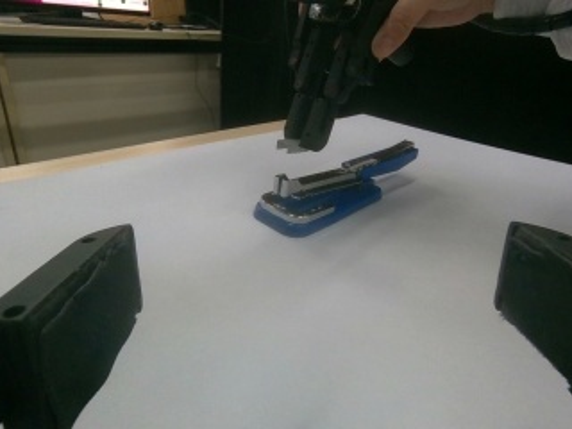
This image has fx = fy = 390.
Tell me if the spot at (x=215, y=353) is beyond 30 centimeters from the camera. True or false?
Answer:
false
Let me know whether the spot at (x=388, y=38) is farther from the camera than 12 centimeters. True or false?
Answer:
true
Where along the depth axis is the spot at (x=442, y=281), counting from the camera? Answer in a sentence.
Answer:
In this image, the depth of the spot at (x=442, y=281) is roughly 27.6 centimeters.
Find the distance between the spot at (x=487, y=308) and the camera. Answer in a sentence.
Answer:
The camera's distance to the spot at (x=487, y=308) comes out to 25.3 centimeters.
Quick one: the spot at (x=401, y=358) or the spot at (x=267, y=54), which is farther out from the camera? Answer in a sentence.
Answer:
Comparing the spot at (x=267, y=54) with the spot at (x=401, y=358), the object at greater depth is the spot at (x=267, y=54).
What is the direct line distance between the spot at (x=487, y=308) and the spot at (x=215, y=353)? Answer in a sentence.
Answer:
A string stretched from the spot at (x=487, y=308) to the spot at (x=215, y=353) would measure 17.6 centimeters.
